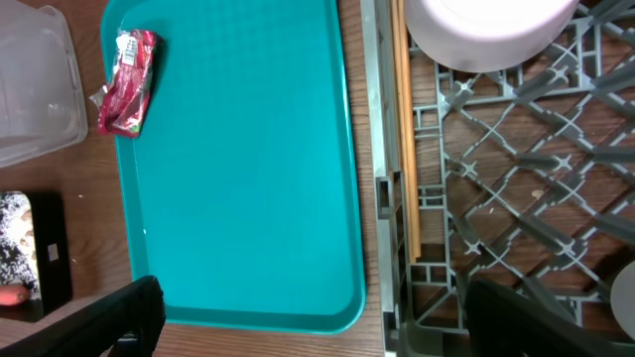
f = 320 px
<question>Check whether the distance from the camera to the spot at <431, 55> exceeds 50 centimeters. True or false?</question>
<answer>False</answer>
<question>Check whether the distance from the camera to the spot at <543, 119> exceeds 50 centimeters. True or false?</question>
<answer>False</answer>
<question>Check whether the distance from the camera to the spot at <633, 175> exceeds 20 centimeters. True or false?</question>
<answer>True</answer>
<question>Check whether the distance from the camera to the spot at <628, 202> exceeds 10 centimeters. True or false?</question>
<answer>True</answer>
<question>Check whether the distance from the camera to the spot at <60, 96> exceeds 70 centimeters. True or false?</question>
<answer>False</answer>
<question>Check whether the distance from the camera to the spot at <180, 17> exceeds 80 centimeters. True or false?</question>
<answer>False</answer>
